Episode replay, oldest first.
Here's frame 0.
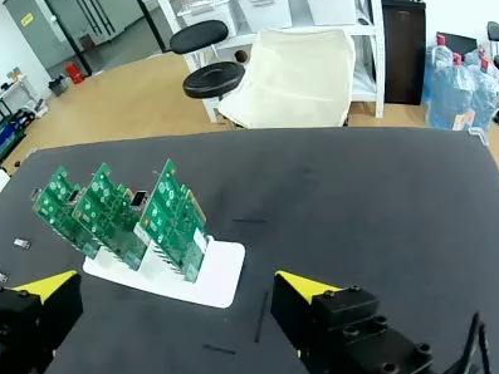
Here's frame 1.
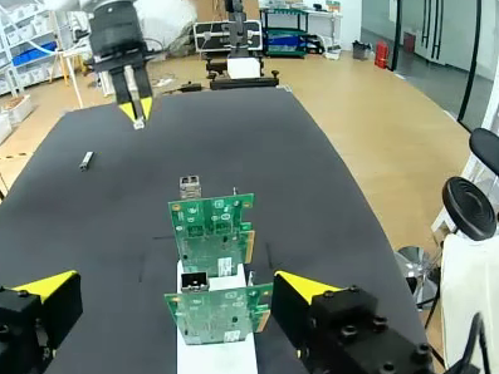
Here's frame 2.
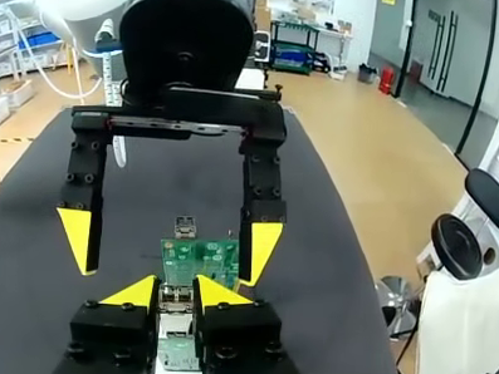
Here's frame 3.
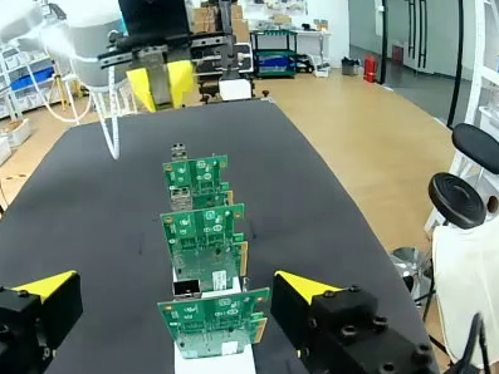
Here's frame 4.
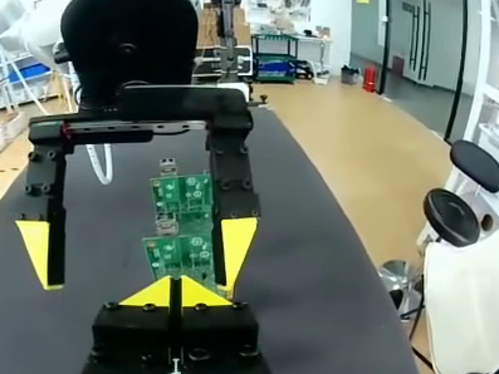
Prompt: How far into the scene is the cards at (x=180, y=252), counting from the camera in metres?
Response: About 0.19 m.

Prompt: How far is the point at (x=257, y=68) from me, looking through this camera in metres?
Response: About 3.55 m.

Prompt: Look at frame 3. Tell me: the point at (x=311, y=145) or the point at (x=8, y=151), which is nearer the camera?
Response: The point at (x=311, y=145).

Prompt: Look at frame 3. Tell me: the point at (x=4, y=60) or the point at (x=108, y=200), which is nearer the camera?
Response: The point at (x=108, y=200).

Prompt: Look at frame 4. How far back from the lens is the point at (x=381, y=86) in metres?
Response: About 3.80 m.

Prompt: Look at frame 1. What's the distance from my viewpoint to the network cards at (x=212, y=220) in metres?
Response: About 0.21 m.

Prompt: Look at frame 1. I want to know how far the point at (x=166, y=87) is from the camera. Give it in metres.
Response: About 2.41 m.

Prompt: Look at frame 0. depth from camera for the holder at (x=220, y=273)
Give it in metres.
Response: About 0.28 m.

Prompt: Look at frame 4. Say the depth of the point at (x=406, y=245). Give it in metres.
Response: About 1.37 m.

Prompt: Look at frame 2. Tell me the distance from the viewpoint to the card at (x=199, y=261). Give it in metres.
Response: About 0.20 m.

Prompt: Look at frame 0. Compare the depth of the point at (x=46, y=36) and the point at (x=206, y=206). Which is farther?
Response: The point at (x=46, y=36).

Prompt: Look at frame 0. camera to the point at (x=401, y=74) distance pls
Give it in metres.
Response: About 1.37 m.

